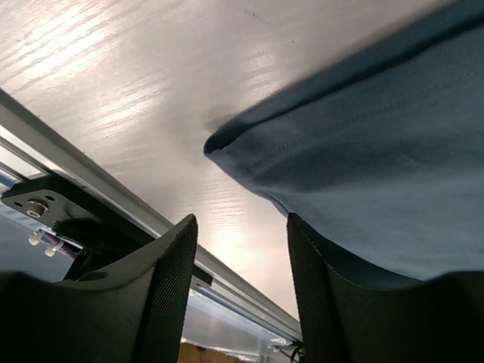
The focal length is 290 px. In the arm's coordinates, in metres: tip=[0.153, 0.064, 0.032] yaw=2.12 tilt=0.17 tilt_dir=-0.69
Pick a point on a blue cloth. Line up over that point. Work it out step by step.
Blue cloth: pixel (368, 149)
Spot straight below the gripper: (243, 189)
Gap right in the picture ≈ 0.055 m
Gap up in the picture ≈ 0.038 m
Picture right, in the arm's axes = (cos(yaw), sin(yaw)) = (cos(2.12), sin(2.12)) = (-0.522, 0.853)
Picture up, in the arm's axes = (-sin(yaw), cos(yaw)) = (-0.853, -0.522)
Move = gap right * picture right + gap up * picture up = 0.055 * (-0.522, 0.853) + 0.038 * (-0.853, -0.522) = (-0.061, 0.027) m
New position = tip + move = (0.153, 0.064) + (-0.061, 0.027) = (0.092, 0.091) m
Length of the move = sqrt((-0.061)^2 + 0.027^2) = 0.067 m
Lined up to begin with (within 0.02 m)? 0.067 >= 0.02, so no
